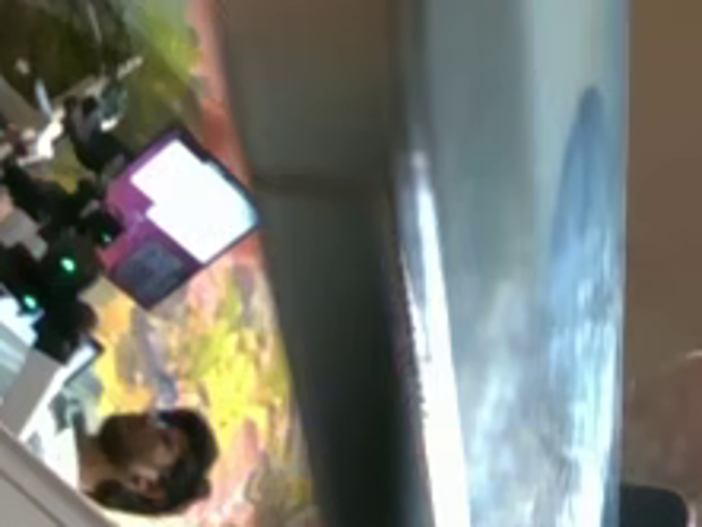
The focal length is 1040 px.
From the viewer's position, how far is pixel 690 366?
96.1 cm

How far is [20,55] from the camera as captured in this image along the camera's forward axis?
2554mm

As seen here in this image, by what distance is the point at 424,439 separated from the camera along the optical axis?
0.163 feet

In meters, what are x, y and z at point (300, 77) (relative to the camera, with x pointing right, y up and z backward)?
(-0.002, 0.008, -0.043)

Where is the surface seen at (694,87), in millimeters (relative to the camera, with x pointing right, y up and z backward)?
(285, 147, -825)

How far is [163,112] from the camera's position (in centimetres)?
260.7

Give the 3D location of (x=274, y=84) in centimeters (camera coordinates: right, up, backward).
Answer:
(-0.3, 0.7, -4.4)

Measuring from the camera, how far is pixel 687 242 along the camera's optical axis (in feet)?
2.95

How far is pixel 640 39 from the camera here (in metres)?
0.82

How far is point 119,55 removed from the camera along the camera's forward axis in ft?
8.22

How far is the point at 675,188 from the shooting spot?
0.88 metres

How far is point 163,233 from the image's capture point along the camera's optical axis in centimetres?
267.8
